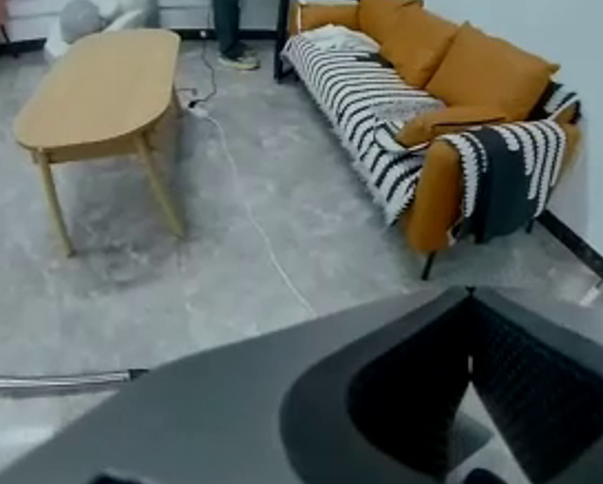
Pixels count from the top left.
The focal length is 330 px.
<question>As seen in the photo, which lies farther from the camera: the surface at (204,153) or the surface at (453,32)?</question>
<answer>the surface at (204,153)</answer>
<question>Which is more close to camera, the surface at (237,76) or the surface at (418,261)?</question>
<answer>the surface at (418,261)</answer>
<question>what is distance of the surface at (168,261) to the camera
Answer in inches.</question>
<answer>about 48.2 inches</answer>
<question>So is the surface at (407,288) further from the camera than 25 inches, would you say?</question>
<answer>yep</answer>
<question>In this picture, how far from the camera is the surface at (533,188)? Answer in inches.</question>
<answer>about 34.7 inches</answer>
<question>Quick check: how far is the surface at (453,32) from the surface at (237,76)? Answer in inches.</question>
<answer>about 59.1 inches</answer>
<question>The surface at (533,188) and the surface at (418,261): distance? Answer in inches.</question>
<answer>about 19.2 inches</answer>
<question>Measure the straight-line distance from the surface at (168,261) to the surface at (204,153). Answer in inches.</question>
<answer>about 23.4 inches</answer>
